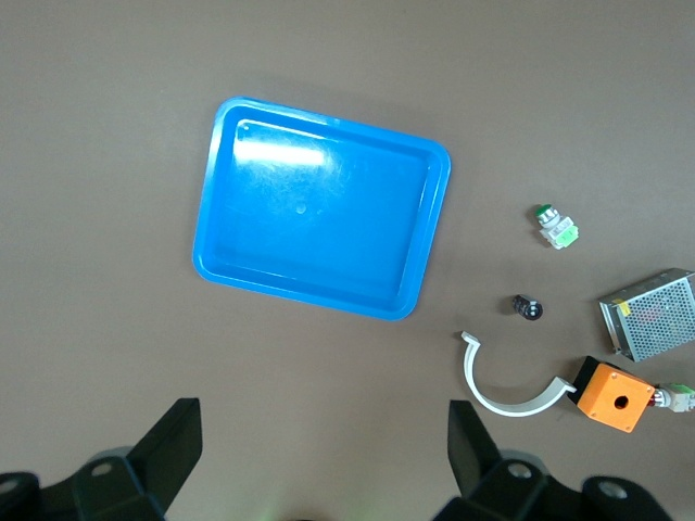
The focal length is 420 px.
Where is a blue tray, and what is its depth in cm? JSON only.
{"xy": [320, 207], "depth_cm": 62.3}
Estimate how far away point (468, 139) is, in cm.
60.8
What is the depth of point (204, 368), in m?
0.664
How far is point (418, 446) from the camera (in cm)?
69.0
